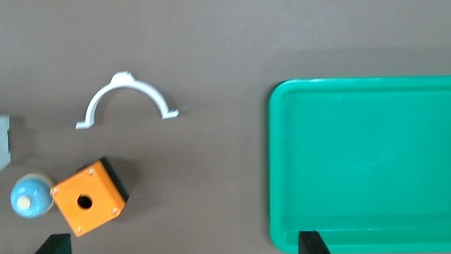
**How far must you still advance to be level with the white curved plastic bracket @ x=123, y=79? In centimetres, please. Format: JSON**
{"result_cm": 40.9}

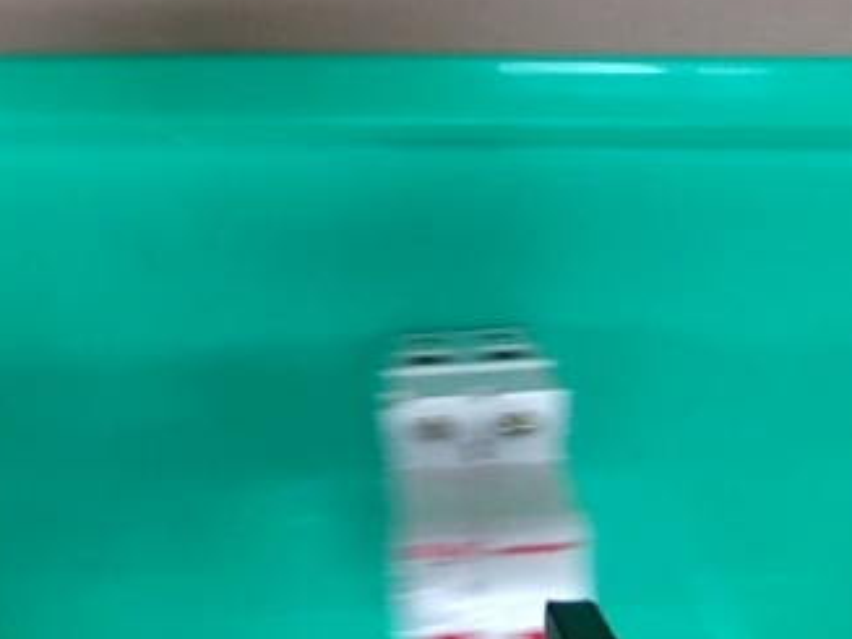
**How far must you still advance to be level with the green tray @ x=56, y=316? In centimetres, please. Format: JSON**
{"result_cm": 9.6}

